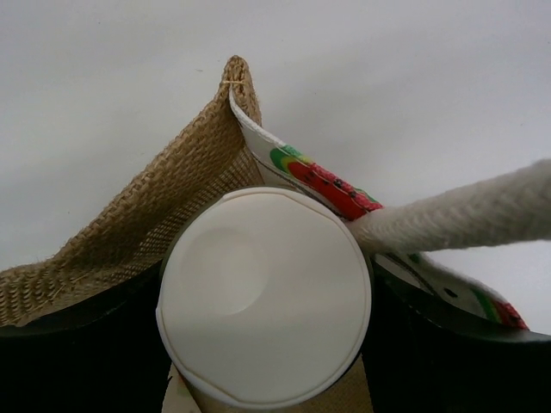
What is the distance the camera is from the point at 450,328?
69mm

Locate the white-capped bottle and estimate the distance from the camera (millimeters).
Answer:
[258,275], 84 millimeters

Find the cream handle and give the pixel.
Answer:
(465, 211)

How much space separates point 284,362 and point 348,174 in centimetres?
17.5

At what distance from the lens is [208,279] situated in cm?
8.3

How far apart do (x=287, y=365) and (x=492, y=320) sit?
5.0 centimetres

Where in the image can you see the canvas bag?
(146,198)

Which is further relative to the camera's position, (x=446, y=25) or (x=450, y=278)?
(x=446, y=25)

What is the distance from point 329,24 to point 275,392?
260 millimetres

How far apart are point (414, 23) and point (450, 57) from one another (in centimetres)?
3.8

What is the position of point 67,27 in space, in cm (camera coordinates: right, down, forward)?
(-17.0, -14.8, 27.2)

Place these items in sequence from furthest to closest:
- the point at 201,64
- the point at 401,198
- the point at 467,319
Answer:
the point at 201,64 → the point at 401,198 → the point at 467,319

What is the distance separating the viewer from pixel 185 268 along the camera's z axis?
84 millimetres

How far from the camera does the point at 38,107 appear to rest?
261 mm

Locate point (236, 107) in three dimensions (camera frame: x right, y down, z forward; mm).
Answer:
(-10, -27, 89)

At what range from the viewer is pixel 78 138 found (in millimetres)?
253

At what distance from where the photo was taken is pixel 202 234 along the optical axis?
0.282 ft

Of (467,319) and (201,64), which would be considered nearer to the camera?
(467,319)

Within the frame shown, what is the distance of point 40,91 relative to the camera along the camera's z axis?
0.263 metres

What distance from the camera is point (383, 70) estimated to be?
0.247 meters
